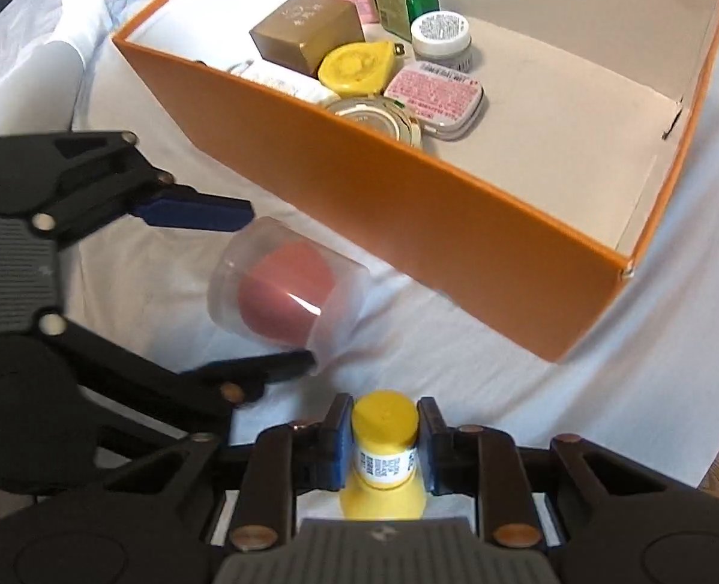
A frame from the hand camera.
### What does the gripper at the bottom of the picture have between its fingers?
A small yellow bottle with a white label

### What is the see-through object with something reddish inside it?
A clear plastic cup or container

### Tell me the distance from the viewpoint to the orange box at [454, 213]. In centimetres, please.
13.2

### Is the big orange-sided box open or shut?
Open

